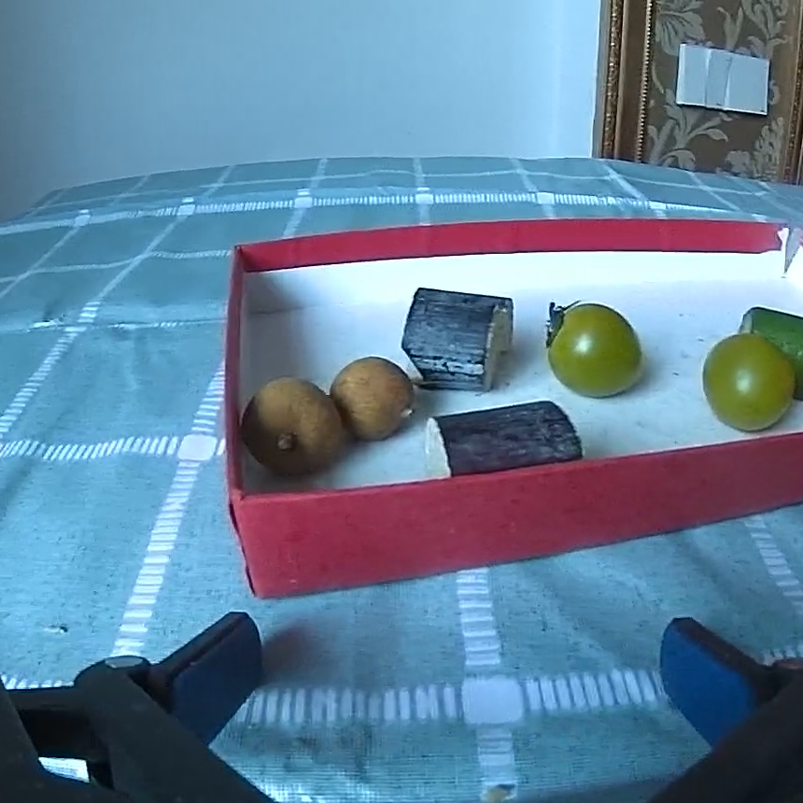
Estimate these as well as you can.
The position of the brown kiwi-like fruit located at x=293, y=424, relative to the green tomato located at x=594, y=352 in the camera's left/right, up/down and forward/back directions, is 9.2 cm to the left, 2.6 cm down and 4.2 cm back.
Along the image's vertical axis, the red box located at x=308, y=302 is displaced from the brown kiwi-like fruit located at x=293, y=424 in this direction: up.
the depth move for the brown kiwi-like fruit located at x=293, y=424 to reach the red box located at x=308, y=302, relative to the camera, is farther
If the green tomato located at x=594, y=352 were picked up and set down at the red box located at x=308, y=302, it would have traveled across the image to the left.
